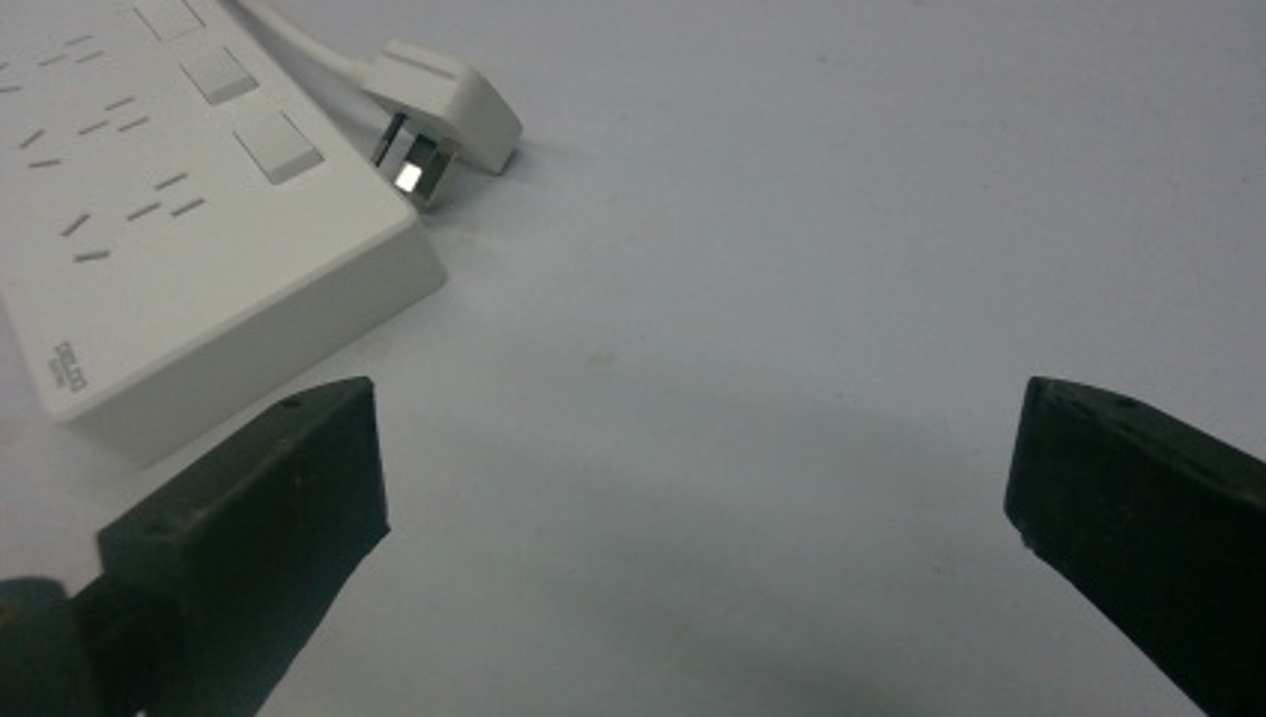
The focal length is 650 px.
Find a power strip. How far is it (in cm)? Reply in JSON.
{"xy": [213, 243], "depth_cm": 15.5}
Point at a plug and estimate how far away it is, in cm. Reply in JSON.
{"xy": [440, 100], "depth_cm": 16.9}
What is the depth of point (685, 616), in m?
0.128
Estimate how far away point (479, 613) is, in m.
0.130
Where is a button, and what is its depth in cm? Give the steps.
Position in the image: (282, 153)
Edges: (257, 164), (300, 131)
Apparent size = sqrt((300 - 257)^2 + (164 - 131)^2) = 54 px
Actual size: about 1.4 cm
Depth = focal length * actual size / apparent size = 650 * 1.4 / 54 = 16.9 cm
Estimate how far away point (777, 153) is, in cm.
20.0
